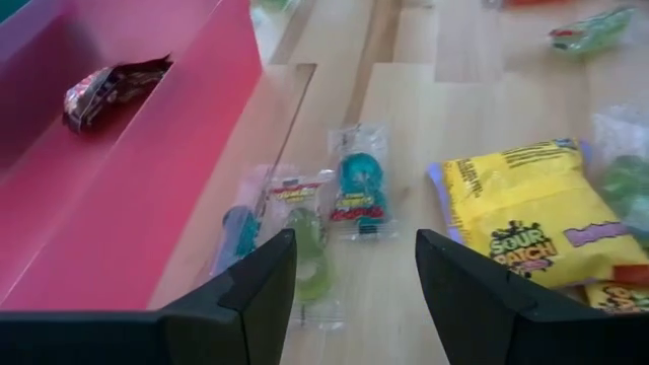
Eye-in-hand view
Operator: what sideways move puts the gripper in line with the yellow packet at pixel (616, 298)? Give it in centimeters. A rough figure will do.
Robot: 10 cm to the right
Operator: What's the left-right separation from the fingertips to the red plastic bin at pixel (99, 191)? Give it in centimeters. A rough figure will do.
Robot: 10 cm to the left
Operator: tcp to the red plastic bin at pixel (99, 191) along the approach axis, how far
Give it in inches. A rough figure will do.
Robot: approximately 1 in
